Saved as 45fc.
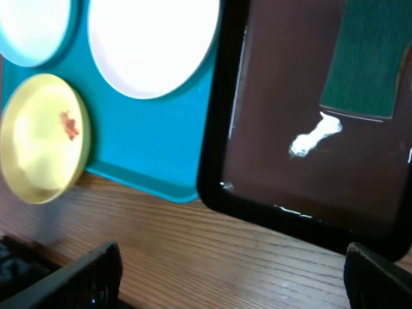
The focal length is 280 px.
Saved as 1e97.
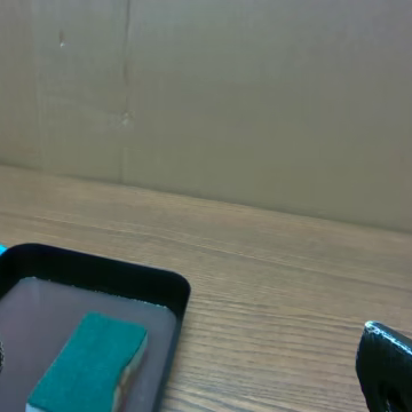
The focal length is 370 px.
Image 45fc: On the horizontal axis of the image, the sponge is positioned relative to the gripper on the right.
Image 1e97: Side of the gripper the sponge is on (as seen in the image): left
